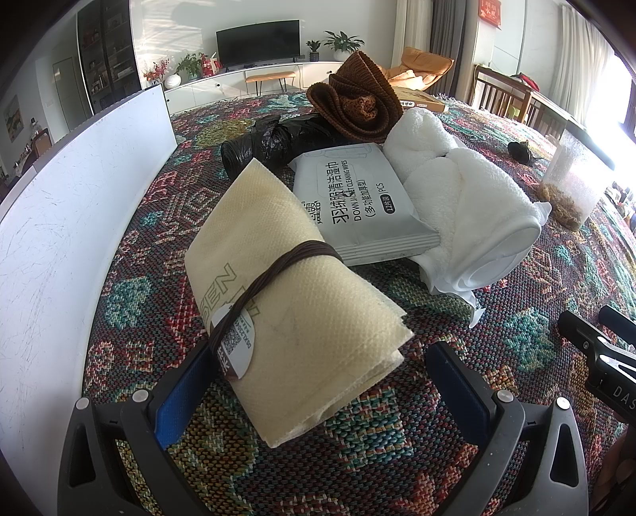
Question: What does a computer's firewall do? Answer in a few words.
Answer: Filters network traffic to block unwanted connections

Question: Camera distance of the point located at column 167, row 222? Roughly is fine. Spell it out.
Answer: seventeen centimetres

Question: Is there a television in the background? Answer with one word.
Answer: Yes

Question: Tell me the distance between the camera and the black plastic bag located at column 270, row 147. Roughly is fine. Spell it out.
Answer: seventeen centimetres

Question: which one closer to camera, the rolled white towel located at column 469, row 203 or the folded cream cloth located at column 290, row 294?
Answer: the folded cream cloth

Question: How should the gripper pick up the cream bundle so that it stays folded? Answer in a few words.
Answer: Grip gently across its sides, keeping the band on

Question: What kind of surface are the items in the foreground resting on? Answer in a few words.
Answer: A colorful patterned woven fabric

